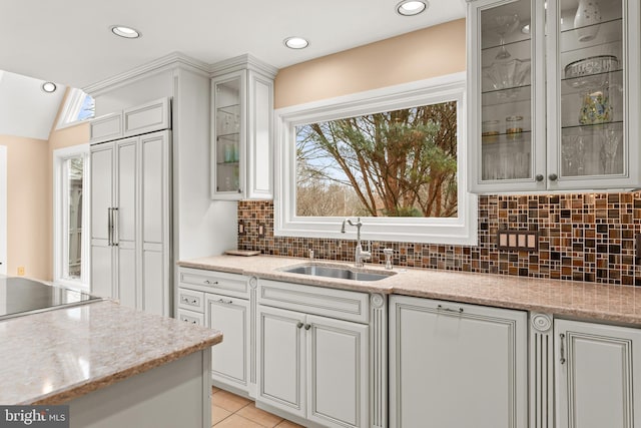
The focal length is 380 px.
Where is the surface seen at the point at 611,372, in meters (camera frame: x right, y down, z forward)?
(1.14, 0.62, 1.51)

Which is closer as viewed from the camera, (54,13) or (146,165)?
(54,13)

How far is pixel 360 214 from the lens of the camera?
3012 millimetres

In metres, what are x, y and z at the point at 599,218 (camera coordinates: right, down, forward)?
(1.49, 0.02, 2.05)

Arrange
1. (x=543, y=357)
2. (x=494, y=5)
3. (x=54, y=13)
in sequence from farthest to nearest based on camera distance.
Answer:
(x=54, y=13)
(x=494, y=5)
(x=543, y=357)

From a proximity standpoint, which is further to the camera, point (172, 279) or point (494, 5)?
point (172, 279)

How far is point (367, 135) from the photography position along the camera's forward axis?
2.98 meters

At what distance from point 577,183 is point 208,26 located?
2.36 meters

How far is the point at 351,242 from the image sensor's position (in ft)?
9.52

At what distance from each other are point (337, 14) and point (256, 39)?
66 cm

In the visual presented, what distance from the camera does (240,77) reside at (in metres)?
3.08

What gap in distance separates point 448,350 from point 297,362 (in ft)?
2.97

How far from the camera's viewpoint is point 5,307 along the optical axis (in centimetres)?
145

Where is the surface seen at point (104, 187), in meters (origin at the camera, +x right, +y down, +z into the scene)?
(-1.99, -0.24, 3.54)

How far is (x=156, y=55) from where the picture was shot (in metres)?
3.02

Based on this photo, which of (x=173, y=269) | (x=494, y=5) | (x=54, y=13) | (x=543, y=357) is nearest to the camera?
(x=543, y=357)

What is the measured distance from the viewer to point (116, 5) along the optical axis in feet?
7.51

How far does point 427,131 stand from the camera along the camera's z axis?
272 cm

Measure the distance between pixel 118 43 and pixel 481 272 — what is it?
2.97 meters

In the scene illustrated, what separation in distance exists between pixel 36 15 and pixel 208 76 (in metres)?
1.20

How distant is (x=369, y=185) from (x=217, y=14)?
1.56m

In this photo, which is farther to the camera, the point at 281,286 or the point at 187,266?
the point at 187,266

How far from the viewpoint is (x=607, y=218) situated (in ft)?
6.67
